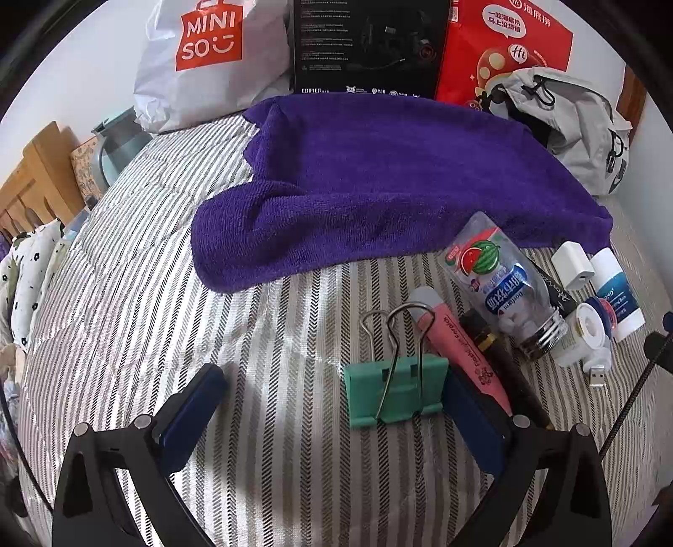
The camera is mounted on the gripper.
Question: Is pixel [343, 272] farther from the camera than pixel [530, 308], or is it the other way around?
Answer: Pixel [343, 272].

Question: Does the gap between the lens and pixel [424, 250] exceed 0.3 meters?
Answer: No.

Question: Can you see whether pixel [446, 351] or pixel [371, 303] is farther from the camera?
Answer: Pixel [371, 303].

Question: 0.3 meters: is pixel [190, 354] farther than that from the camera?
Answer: No.

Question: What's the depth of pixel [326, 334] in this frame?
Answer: 0.122 meters.

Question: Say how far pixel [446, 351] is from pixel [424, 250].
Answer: 0.062 meters.

